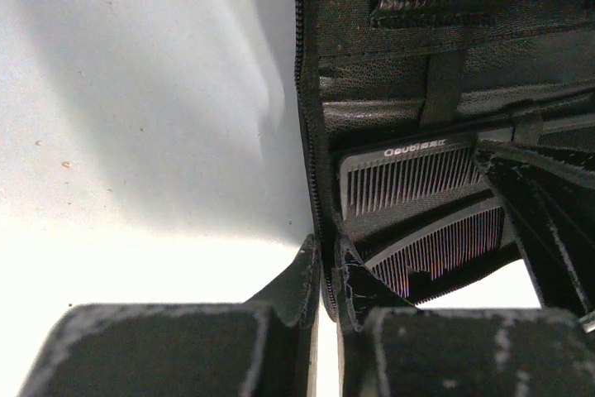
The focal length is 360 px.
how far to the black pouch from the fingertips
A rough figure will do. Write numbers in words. seventy-eight millimetres
